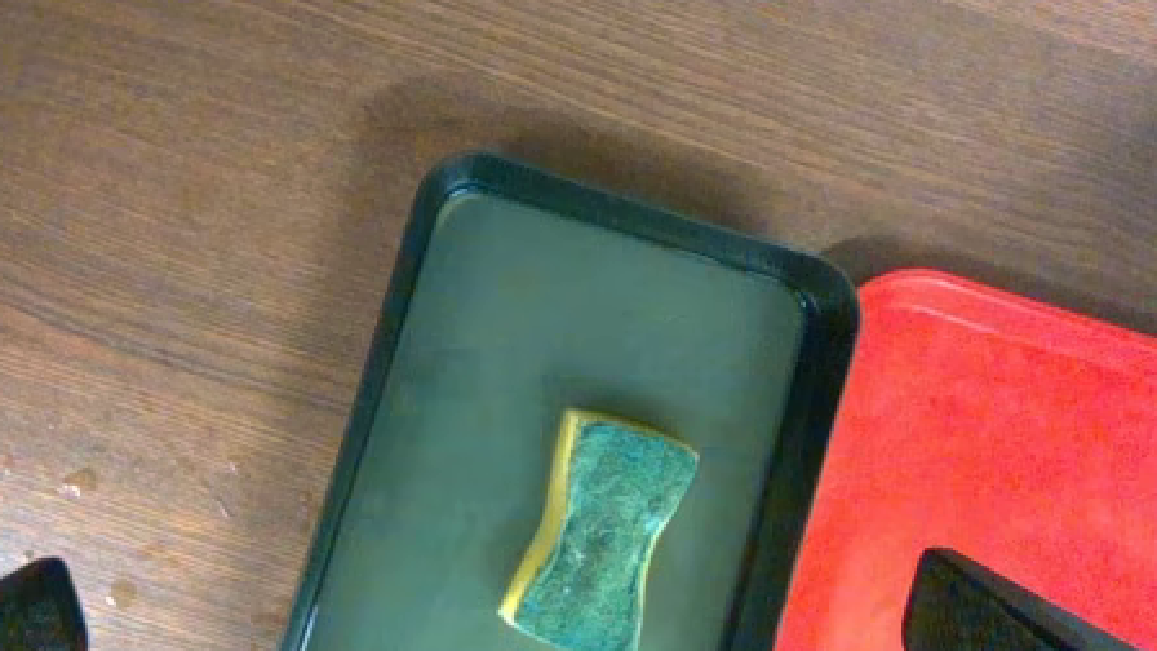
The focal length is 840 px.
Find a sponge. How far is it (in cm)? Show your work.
Pixel: (621, 471)
Opposite edges: (562, 650), (637, 425)
Apparent size = sqrt((637 - 562)^2 + (650 - 425)^2) = 237 px
Actual size ≈ 9.6 cm
Depth = focal length * actual size / apparent size = 840 * 9.6 / 237 = 34.0 cm
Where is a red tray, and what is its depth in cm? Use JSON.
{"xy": [1057, 445], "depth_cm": 38.2}
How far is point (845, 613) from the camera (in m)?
0.369
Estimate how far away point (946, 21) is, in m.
0.401
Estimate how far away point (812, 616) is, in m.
0.368
